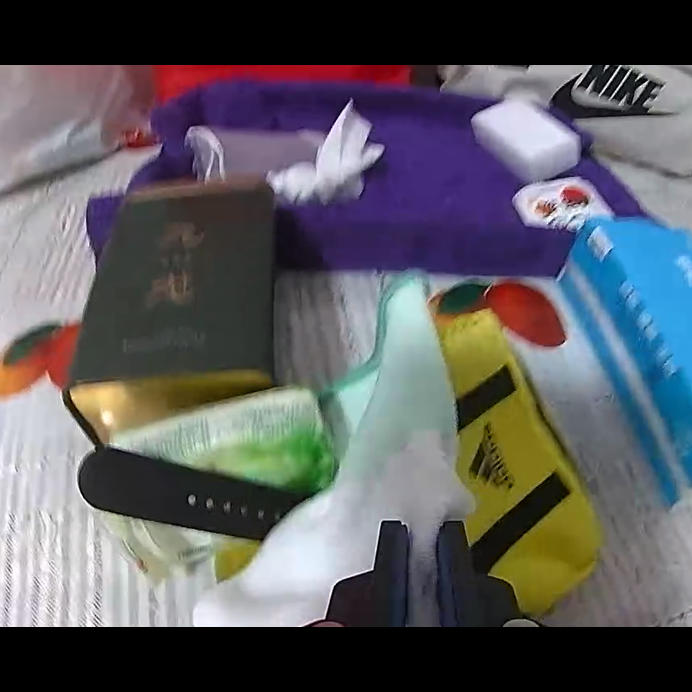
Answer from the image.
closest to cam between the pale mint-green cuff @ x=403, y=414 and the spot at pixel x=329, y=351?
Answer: The pale mint-green cuff @ x=403, y=414.
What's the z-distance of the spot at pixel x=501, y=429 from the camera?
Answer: Approx. 17.2cm.
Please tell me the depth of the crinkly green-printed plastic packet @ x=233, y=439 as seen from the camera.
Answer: Approx. 16.1cm.
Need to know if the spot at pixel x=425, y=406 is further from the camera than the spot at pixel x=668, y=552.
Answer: No.
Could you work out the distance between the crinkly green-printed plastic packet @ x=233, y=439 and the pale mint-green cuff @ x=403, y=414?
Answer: Approx. 6.0cm.
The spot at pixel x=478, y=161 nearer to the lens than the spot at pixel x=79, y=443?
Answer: No.
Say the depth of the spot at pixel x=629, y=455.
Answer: Approx. 21.3cm.
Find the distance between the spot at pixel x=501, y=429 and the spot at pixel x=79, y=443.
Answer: Approx. 18.5cm.
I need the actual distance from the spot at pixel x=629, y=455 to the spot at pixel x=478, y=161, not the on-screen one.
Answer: Approx. 26.3cm.
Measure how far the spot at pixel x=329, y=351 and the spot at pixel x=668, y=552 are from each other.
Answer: Approx. 19.0cm.
